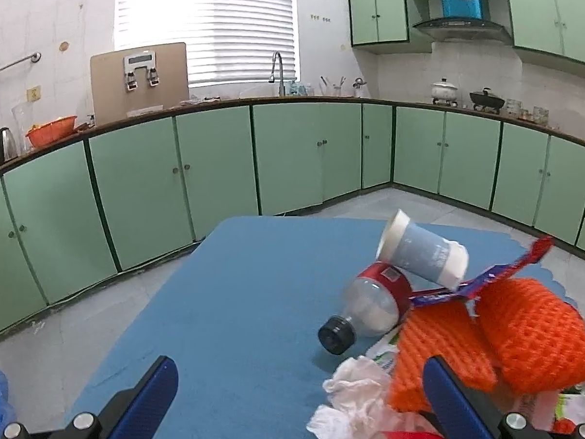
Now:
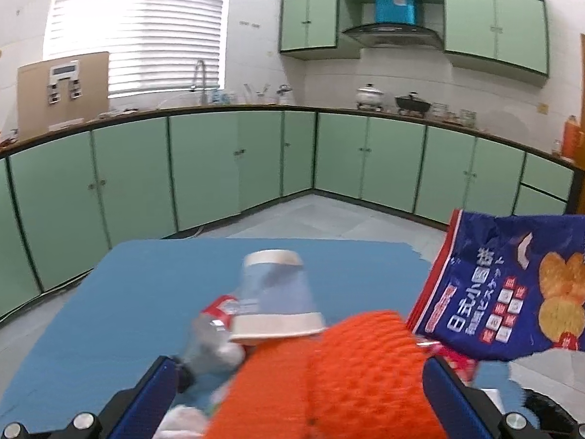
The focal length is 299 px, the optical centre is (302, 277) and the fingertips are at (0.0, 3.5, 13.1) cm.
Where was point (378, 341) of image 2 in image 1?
[535, 296]
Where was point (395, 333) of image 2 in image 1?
[544, 292]
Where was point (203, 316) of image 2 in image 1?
[359, 279]
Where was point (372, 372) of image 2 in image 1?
[540, 316]
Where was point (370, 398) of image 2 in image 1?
[543, 334]
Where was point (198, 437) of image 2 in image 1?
[379, 385]
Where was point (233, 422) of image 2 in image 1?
[418, 362]
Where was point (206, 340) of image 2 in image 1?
[365, 302]
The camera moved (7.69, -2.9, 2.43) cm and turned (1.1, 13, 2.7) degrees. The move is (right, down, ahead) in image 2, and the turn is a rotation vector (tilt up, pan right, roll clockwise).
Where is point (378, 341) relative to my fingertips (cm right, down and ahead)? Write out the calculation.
Same point in image 1: (535, 296)
Lens distortion: too large to triangulate
Depth by eye ≈ 17.1 cm
Right of the camera ≈ 4.5 cm
Down from the camera ≈ 3.8 cm
Offset = (right, down, depth) - fingertips = (4.5, 3.8, 17.1) - (0.0, 3.5, 13.1) = (4.5, 0.3, 4.0) cm
If I closed now, would that point be between the fingertips? no
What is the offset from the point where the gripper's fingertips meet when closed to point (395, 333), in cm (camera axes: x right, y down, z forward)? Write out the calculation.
Same point in image 1: (544, 292)
Lens distortion: too large to triangulate
Depth by eye ≈ 18.0 cm
Right of the camera ≈ 5.8 cm
Down from the camera ≈ 3.5 cm
Offset = (right, down, depth) - fingertips = (5.8, 3.5, 18.0) - (0.0, 3.5, 13.1) = (5.8, 0.0, 4.9) cm
If I closed now, would that point be between the fingertips? no
